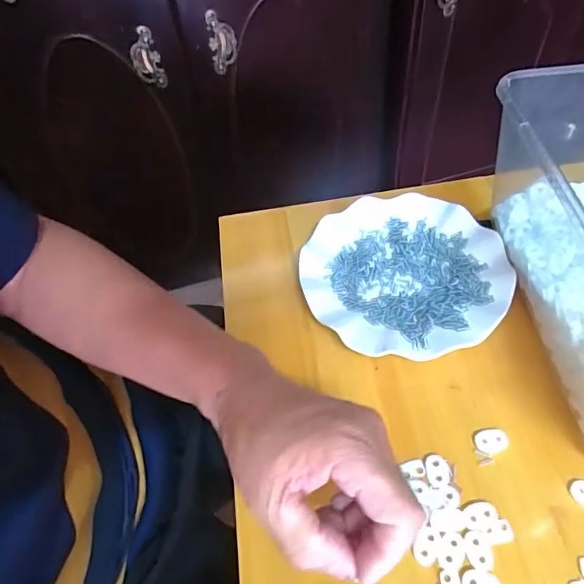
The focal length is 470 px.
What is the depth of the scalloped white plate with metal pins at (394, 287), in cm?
42.9
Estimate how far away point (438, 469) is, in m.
0.328
